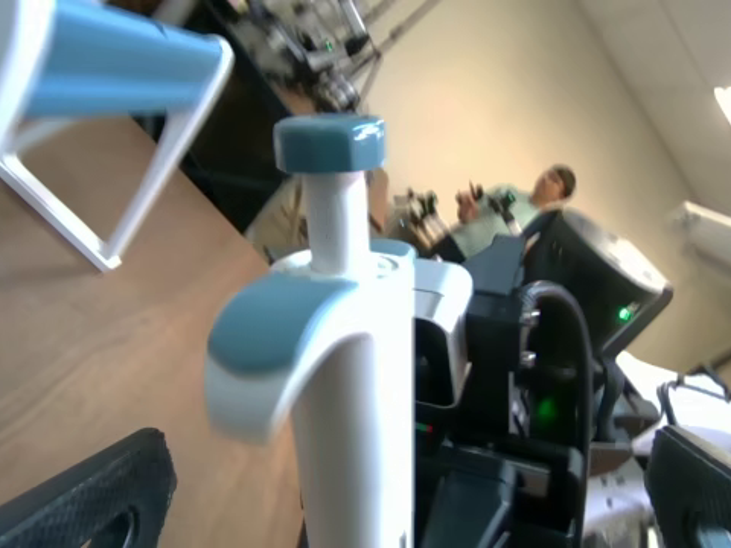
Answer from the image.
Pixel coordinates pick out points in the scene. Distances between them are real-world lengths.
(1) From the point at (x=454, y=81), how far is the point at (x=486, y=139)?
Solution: 56.1 cm
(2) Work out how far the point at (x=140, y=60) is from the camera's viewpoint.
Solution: 36.8 cm
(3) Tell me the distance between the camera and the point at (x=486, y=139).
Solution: 427.4 cm
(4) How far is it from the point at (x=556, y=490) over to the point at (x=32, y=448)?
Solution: 40.4 cm
